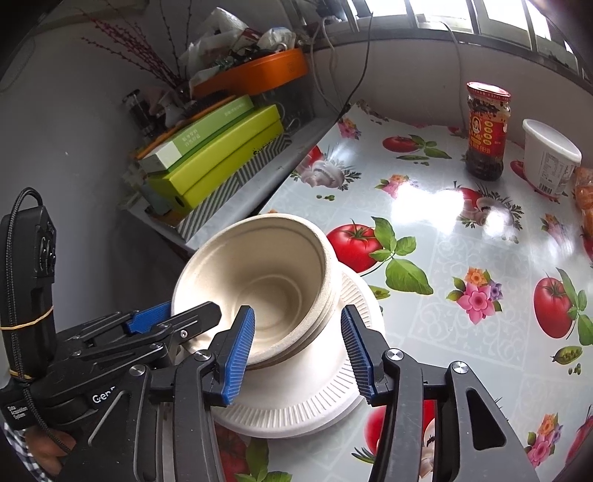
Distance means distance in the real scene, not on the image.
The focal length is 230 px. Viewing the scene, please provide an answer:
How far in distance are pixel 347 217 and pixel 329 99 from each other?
0.424 meters

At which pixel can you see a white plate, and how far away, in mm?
(297, 404), 134 mm

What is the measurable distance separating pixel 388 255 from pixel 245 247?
0.463 ft

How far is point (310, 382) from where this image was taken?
0.151 m

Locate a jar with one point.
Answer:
(486, 130)

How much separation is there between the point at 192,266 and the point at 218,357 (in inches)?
5.06

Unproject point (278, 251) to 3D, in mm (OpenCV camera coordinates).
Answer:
(-16, -1, 201)

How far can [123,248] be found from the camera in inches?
30.96

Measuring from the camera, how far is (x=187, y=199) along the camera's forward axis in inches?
13.44

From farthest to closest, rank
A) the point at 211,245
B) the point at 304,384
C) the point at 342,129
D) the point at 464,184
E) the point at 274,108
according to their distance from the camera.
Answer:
the point at 274,108
the point at 342,129
the point at 464,184
the point at 211,245
the point at 304,384

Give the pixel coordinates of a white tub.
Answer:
(549,159)

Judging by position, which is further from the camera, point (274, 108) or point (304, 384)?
point (274, 108)

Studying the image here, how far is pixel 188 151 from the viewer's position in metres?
0.345

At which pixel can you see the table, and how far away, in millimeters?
[463, 260], 184 millimeters

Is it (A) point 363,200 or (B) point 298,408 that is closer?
(B) point 298,408

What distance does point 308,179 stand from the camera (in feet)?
1.049

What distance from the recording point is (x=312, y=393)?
0.140 meters

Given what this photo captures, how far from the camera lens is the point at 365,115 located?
404mm

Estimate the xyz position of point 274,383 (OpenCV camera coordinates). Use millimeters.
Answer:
(-17, 102, 155)

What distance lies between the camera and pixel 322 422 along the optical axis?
0.117 metres

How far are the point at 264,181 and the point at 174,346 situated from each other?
35.1 cm
